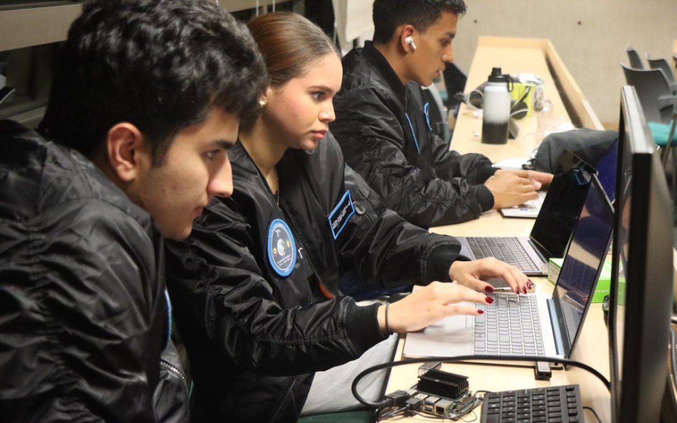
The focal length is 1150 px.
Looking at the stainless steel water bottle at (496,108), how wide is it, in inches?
3 in
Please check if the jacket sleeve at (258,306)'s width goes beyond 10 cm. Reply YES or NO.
YES
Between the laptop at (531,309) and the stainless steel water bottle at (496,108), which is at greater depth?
the stainless steel water bottle
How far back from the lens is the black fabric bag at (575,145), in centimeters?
288 cm
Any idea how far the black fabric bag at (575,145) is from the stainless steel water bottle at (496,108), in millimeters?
561 mm
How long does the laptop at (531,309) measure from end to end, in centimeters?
40 cm
